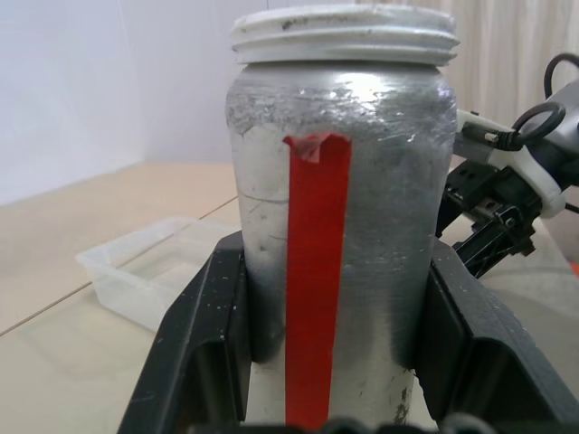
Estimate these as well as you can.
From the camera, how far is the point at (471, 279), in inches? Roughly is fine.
about 3 inches
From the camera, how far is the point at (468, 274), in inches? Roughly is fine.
about 3 inches
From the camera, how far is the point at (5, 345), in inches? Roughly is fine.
about 10 inches
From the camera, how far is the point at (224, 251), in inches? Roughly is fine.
about 3 inches
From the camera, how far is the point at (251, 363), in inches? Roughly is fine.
about 3 inches
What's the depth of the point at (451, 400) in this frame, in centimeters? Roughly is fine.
about 6 centimeters
